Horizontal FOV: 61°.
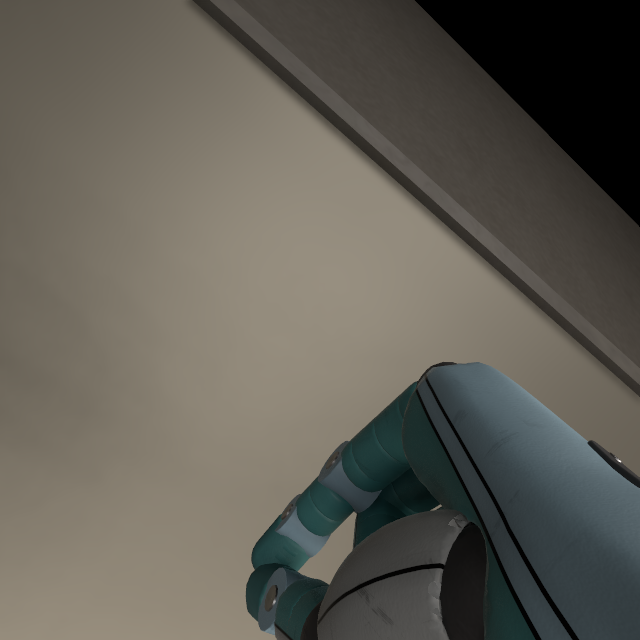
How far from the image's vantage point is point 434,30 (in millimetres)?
3670

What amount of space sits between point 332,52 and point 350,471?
9.120 feet

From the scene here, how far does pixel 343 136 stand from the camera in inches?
25.93

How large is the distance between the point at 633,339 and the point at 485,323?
9.596 ft

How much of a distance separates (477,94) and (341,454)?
3856 millimetres

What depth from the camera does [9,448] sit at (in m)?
0.292

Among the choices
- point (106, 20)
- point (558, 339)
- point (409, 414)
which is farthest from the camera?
point (558, 339)

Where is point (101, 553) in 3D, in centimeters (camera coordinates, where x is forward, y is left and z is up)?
(29.4, 11.9, -12.7)

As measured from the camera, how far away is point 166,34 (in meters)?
0.549

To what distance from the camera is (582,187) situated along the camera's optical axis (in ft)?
12.892

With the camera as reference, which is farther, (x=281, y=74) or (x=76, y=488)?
(x=281, y=74)

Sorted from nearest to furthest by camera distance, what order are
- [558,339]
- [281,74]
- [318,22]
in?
[281,74] → [558,339] → [318,22]

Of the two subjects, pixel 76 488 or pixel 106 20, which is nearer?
pixel 76 488

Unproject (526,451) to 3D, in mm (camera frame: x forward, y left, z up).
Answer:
(97, -37, -24)

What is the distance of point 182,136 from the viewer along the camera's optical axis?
490mm

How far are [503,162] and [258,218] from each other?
121.61 inches

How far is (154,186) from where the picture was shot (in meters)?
0.442

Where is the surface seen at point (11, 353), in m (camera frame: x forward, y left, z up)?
(0.316, 0.180, -0.020)

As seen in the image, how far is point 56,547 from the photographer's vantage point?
0.928 ft

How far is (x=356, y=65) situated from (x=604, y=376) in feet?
7.732

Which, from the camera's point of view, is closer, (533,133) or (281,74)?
(281,74)

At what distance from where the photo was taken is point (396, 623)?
9.2cm

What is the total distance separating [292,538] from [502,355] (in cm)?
51.0
